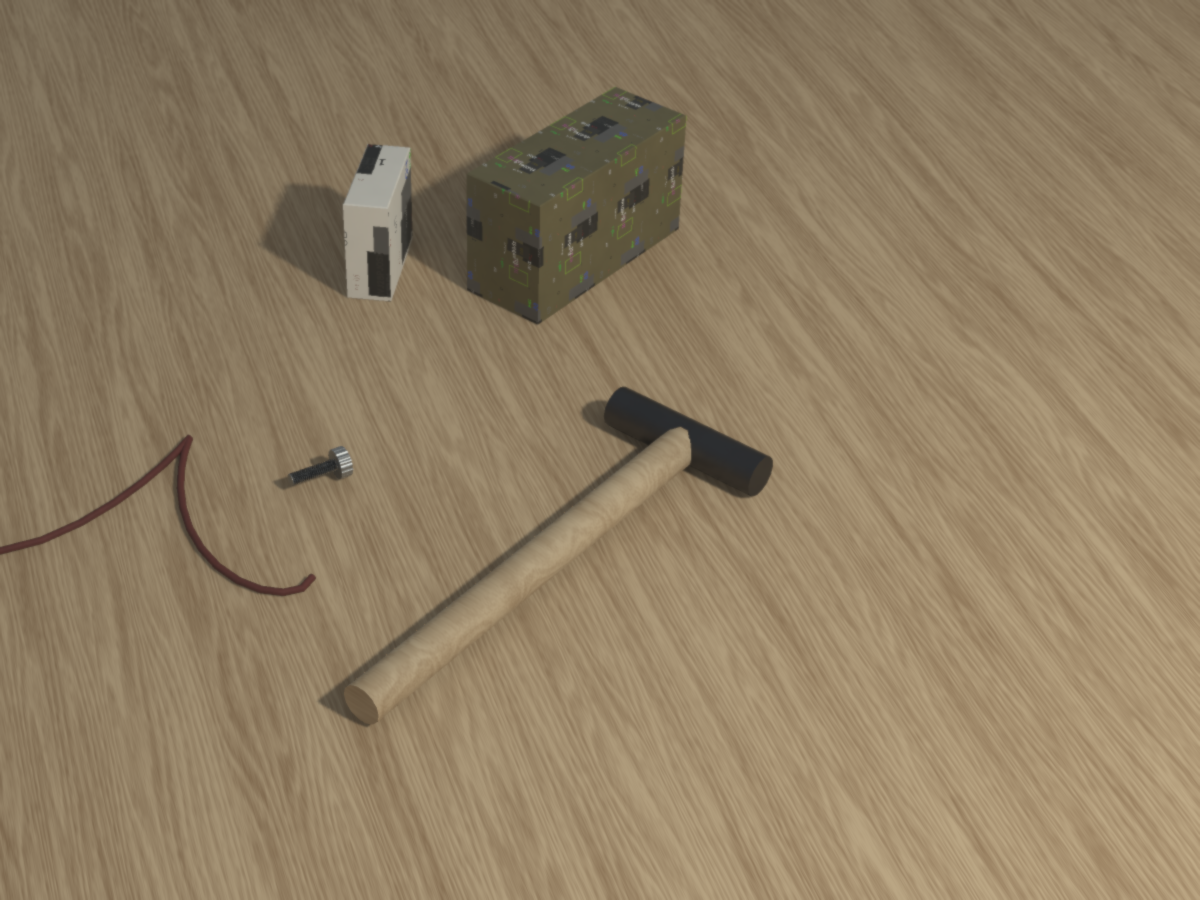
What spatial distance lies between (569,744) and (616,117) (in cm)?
51.4

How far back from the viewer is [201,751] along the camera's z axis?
1057mm

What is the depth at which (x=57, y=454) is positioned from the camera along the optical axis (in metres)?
1.245

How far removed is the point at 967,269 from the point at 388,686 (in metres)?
0.588

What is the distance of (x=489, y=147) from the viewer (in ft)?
5.103

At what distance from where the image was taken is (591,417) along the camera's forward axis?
4.242ft

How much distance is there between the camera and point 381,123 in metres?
1.578

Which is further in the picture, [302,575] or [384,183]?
[384,183]

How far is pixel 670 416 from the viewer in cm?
125.3

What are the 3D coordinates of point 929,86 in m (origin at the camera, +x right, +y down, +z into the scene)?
(0.270, -0.297, 1.658)

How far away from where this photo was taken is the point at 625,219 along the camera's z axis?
1405 millimetres

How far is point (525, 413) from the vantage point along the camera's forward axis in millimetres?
1294

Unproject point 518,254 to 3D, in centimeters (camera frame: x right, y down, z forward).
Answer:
(-5.4, -13.0, 134.8)

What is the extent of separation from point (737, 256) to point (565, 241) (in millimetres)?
153

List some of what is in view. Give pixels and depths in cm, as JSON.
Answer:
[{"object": "bolt", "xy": [334, 465], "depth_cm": 122.8}]

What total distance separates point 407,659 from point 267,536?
157 mm

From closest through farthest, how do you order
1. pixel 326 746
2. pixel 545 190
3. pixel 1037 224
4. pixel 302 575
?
pixel 326 746 < pixel 302 575 < pixel 545 190 < pixel 1037 224

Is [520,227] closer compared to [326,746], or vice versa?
[326,746]
